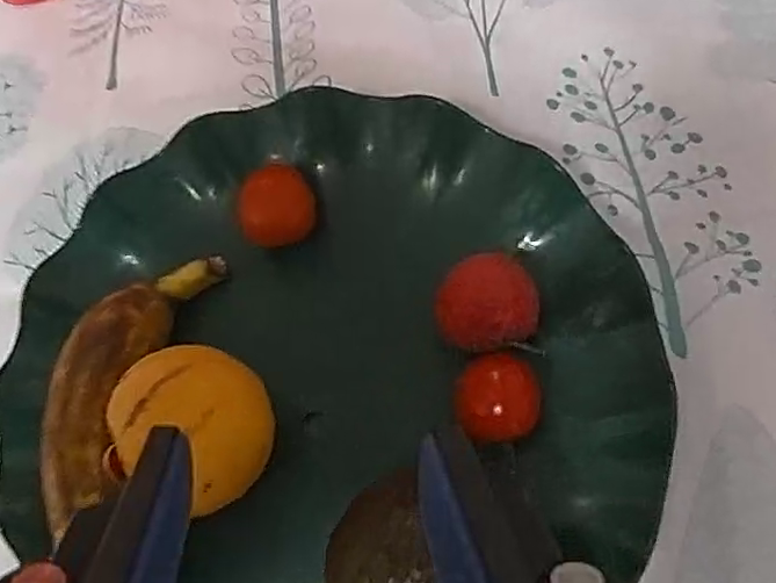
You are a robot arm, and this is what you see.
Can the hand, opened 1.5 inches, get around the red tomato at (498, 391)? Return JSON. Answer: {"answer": true}
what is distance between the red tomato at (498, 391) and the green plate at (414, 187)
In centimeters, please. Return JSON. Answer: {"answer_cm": 8.1}
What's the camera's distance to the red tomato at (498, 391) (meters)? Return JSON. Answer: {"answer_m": 0.208}
